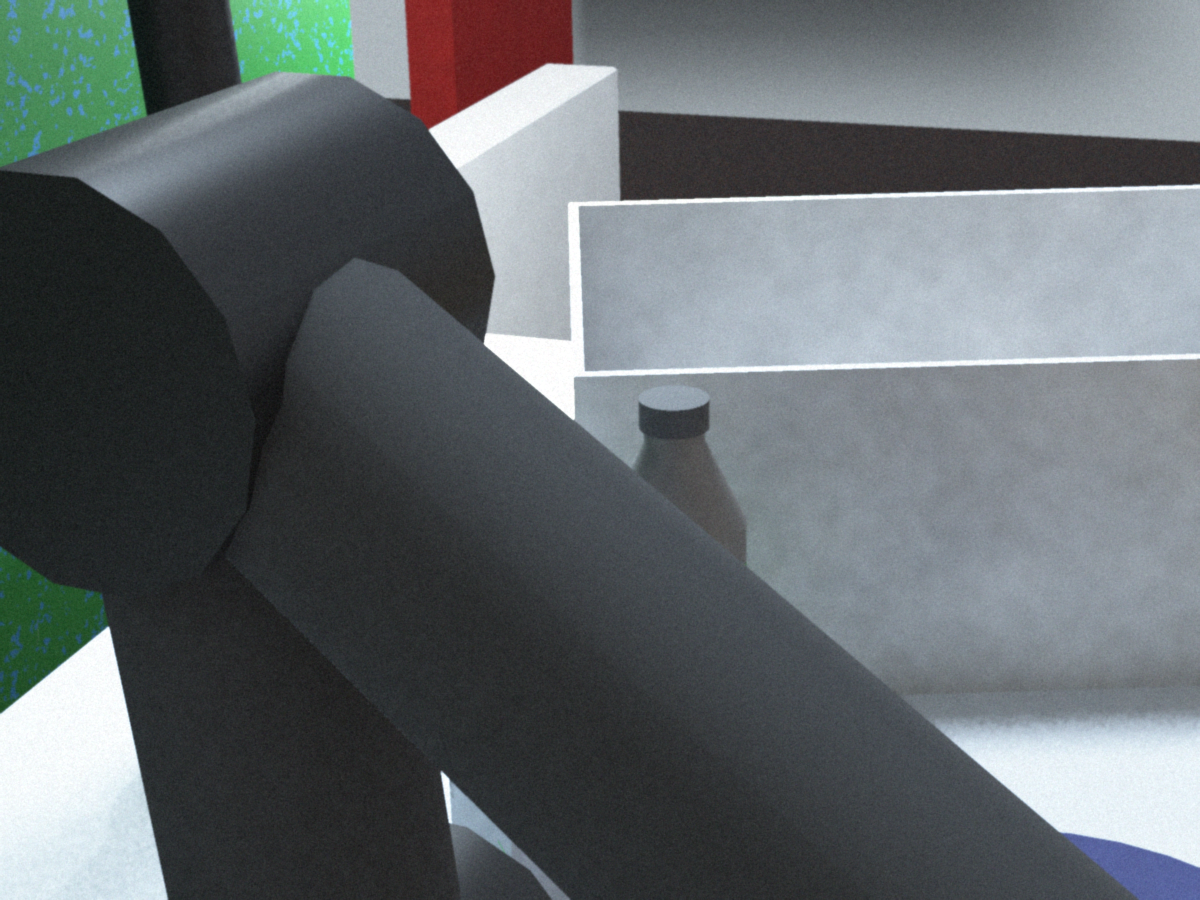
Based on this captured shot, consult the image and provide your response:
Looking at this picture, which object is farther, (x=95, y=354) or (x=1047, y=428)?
(x=1047, y=428)

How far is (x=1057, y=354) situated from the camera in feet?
4.048

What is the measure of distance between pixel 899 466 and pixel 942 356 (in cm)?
30.9

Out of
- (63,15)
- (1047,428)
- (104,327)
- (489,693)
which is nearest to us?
(489,693)

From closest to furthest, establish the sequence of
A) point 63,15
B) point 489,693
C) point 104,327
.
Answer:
1. point 489,693
2. point 104,327
3. point 63,15

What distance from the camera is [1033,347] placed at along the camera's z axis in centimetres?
123.2

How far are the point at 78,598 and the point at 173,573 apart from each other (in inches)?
30.80

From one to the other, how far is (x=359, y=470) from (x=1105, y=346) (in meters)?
0.886

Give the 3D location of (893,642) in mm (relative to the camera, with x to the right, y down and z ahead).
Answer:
(141, 93, 974)

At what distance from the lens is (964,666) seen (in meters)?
0.980

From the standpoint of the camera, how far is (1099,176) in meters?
4.965

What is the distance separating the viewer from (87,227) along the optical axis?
1.404 ft

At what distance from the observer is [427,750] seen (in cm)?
42.6

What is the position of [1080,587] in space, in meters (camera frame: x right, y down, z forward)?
(0.229, 0.066, 0.965)

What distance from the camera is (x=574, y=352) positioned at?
950mm

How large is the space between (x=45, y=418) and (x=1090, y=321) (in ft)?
2.900

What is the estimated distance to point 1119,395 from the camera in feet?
3.045

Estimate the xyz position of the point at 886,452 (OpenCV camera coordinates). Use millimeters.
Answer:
(133, 1, 937)

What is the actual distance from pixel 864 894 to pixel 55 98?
2.892 ft

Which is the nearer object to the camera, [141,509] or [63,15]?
[141,509]

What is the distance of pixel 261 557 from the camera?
1.449 feet

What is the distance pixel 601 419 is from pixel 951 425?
16.2 centimetres

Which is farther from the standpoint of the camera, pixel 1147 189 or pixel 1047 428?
pixel 1147 189
